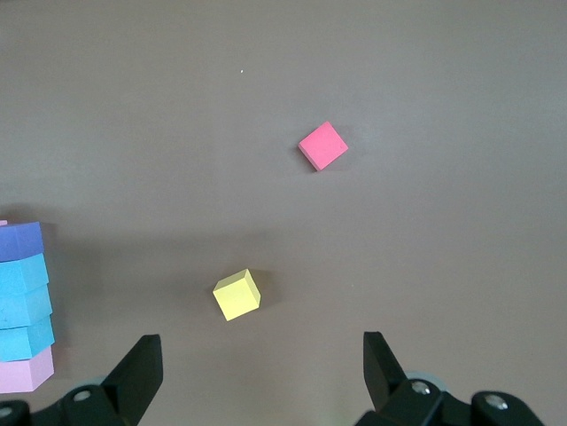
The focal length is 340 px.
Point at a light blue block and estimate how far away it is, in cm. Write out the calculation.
Location: (22, 342)
Edges: (21, 327), (30, 358)
Size in the image = √((30 − 21)² + (358 − 327)²) = 32 px
Real size ≈ 5.8 cm
Depth = focal length × real size ÷ size in the image = 340 × 5.8 ÷ 32 = 61.6 cm
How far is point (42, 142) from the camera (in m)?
0.629
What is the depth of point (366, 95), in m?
0.617
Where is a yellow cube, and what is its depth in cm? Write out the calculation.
Location: (236, 295)
Edges: (219, 303), (255, 286)
Size in the image = √((255 − 219)² + (303 − 286)²) = 40 px
Real size ≈ 7.1 cm
Depth = focal length × real size ÷ size in the image = 340 × 7.1 ÷ 40 = 60.4 cm
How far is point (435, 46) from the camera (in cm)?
60.7
